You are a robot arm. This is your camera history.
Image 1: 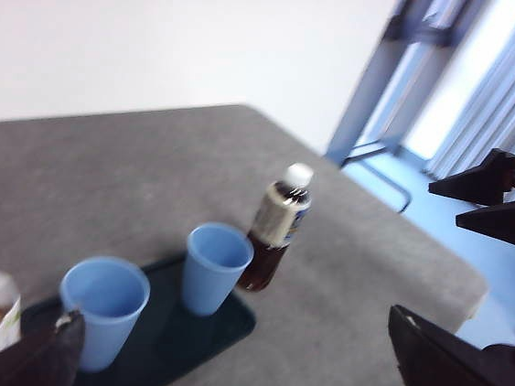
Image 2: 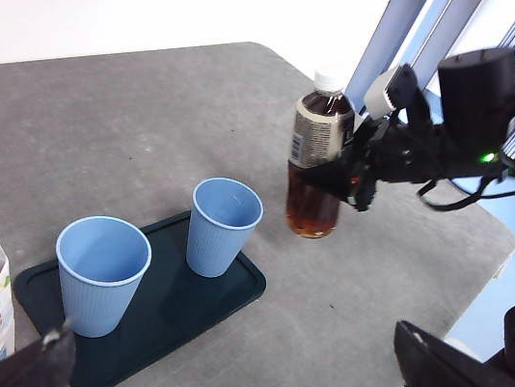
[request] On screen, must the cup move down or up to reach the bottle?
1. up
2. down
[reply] 1
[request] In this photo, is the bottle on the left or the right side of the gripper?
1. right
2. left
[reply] 1
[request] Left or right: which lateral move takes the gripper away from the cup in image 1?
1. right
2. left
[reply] 1
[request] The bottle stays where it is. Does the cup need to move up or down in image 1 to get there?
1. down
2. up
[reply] 2
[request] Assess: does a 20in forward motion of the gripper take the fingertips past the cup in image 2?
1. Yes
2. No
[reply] 1
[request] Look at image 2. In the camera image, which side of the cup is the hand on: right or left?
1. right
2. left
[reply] 1
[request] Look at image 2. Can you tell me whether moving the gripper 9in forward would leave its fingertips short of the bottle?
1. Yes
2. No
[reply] 1
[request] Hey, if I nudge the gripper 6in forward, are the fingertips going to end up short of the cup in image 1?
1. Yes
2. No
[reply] 1
